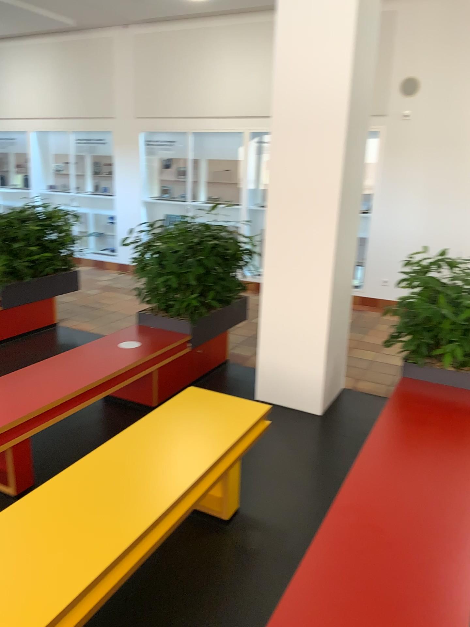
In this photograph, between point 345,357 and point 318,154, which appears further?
point 345,357

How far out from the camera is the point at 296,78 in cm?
320

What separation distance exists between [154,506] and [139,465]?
0.87 ft

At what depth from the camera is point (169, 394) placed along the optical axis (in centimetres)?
379

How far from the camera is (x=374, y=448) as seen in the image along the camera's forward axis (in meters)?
2.35

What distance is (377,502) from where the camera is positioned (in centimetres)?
196

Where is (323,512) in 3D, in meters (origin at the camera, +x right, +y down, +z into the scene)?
(0.44, 1.02, 2.60)

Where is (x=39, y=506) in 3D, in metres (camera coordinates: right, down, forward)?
(-0.70, 0.72, 1.86)

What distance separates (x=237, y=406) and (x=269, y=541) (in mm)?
657

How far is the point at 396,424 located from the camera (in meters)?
2.58

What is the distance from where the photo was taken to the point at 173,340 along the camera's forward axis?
3.79 meters

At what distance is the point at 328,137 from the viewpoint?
10.4 feet

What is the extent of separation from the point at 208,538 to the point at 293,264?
5.90 ft

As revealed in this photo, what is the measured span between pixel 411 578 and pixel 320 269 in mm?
2074

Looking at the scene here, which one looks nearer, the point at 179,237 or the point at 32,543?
the point at 32,543

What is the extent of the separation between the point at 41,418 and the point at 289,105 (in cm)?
234

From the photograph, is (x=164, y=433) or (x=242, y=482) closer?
(x=164, y=433)

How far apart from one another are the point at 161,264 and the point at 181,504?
2070 millimetres

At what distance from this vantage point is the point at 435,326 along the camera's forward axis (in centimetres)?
307

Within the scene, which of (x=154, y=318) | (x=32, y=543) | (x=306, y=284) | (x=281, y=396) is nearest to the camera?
(x=32, y=543)

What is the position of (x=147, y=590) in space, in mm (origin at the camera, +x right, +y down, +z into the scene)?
(-346, 1127, 2070)

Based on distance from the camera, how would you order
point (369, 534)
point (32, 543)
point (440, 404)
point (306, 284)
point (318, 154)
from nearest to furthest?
point (32, 543) → point (369, 534) → point (440, 404) → point (318, 154) → point (306, 284)

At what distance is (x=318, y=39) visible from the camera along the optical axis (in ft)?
10.1
